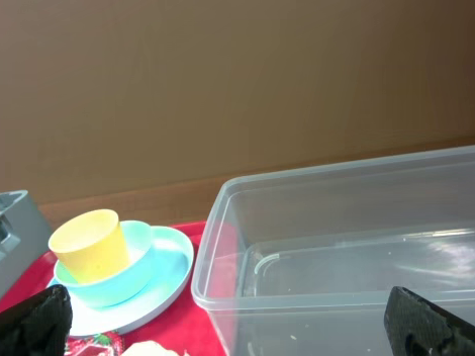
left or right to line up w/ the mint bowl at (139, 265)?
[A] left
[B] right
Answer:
[A] left
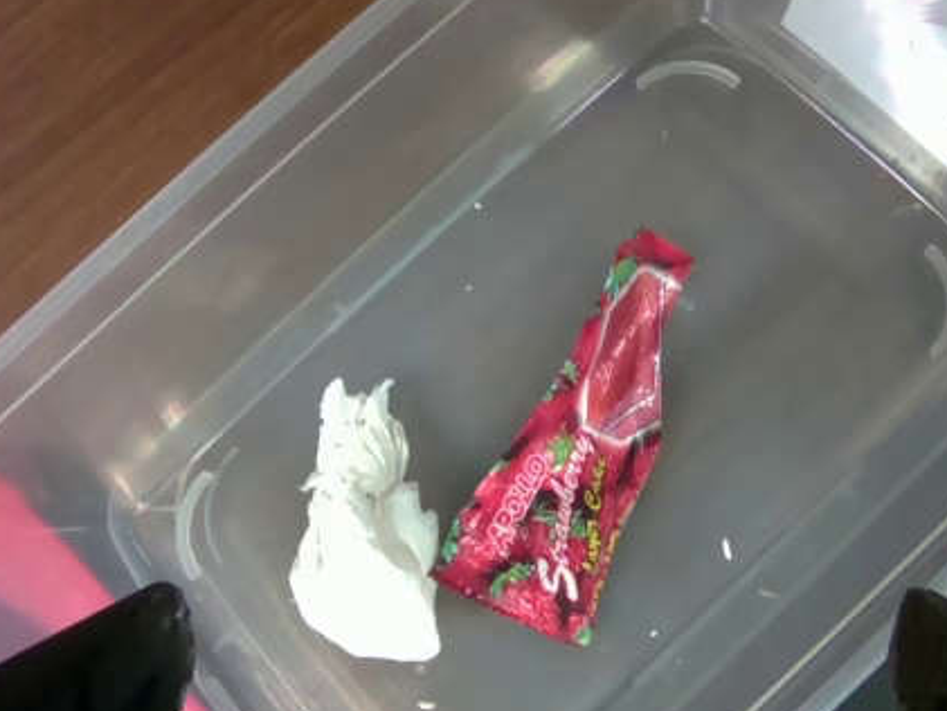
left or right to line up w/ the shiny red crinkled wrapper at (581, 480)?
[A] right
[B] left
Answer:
[A] right
